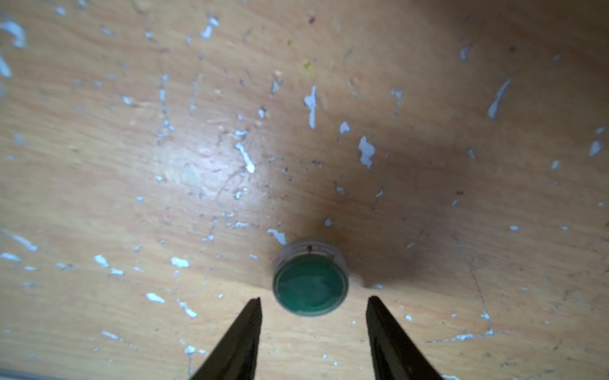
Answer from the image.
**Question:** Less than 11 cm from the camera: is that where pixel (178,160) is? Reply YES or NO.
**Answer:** YES.

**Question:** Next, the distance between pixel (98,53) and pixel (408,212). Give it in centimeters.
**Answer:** 11.8 cm.

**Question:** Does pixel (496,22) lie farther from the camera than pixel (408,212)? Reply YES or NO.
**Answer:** NO.

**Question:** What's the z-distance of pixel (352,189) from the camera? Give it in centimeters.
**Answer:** 8.3 cm.

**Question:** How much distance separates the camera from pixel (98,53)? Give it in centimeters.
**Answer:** 6.6 cm.

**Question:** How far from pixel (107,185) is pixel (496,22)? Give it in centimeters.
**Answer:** 14.3 cm.

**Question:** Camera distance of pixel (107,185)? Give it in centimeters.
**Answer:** 8.4 cm.

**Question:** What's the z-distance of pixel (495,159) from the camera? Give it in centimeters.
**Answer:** 7.8 cm.

